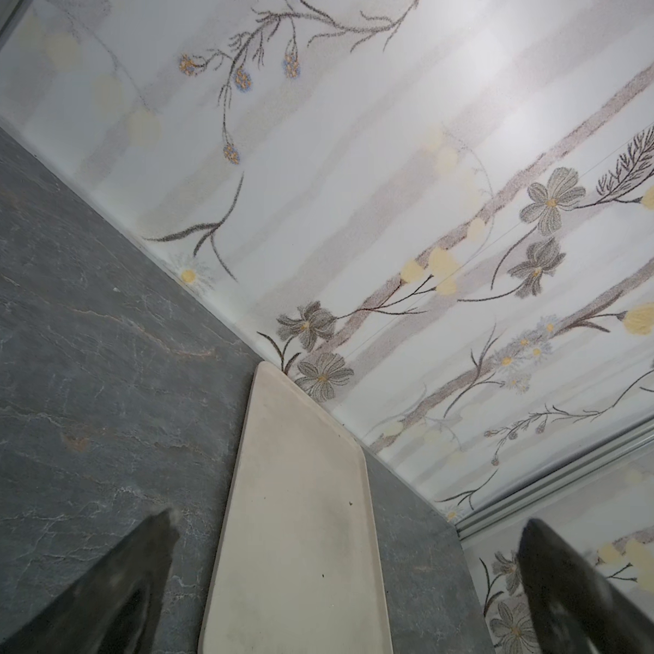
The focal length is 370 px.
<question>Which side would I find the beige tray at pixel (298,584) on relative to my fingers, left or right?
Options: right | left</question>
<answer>left</answer>
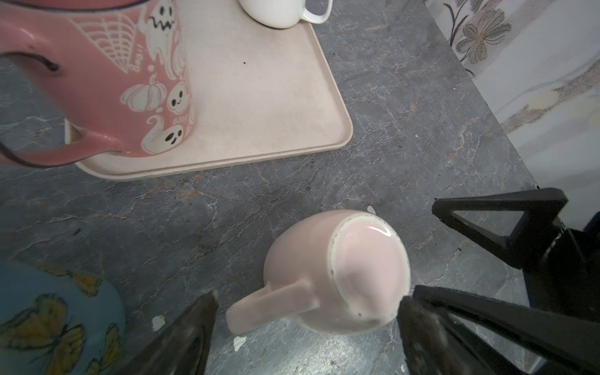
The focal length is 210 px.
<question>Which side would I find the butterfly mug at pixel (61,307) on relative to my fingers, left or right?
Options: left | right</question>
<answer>left</answer>
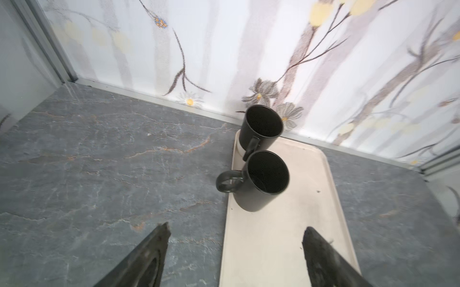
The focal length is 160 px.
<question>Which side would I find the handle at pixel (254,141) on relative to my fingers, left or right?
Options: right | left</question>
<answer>right</answer>
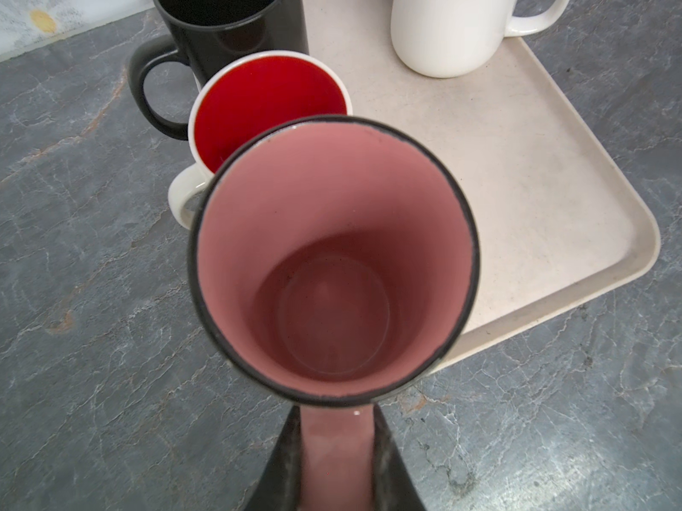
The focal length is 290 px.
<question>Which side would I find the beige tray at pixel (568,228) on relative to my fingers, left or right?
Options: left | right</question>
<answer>right</answer>
